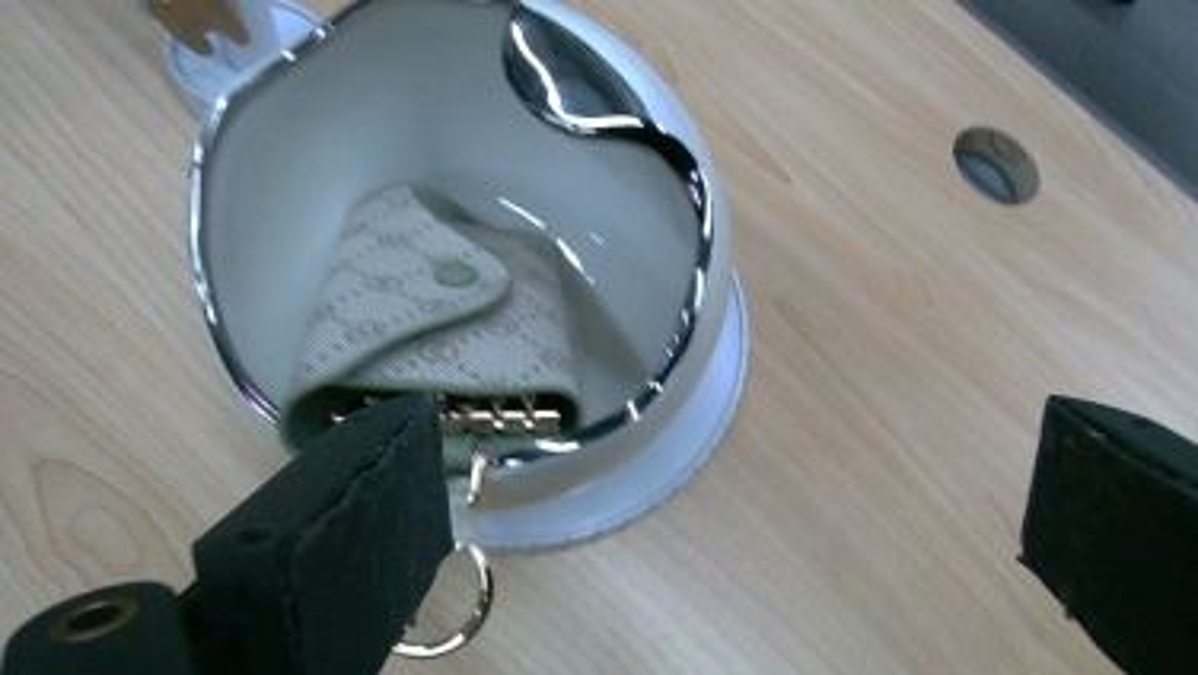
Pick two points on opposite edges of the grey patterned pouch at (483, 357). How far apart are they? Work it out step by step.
Real span ~ 6.2 cm
Edge pixels: (319, 306), (574, 386)
Span in the image = sqrt((574 - 319)**2 + (386 - 306)**2) = 267 px
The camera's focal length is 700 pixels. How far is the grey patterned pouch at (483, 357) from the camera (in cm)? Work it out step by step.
Distance from the camera = focal length * real span / span in the image = 700 * 6.2 / 267 = 16.3 cm
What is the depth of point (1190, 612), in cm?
6.8
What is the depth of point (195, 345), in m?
0.228
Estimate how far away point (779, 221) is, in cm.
30.5
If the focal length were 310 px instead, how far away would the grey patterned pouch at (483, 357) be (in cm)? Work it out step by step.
Distance from the camera = focal length * real span / span in the image = 310 * 6.2 / 267 = 7.2 cm
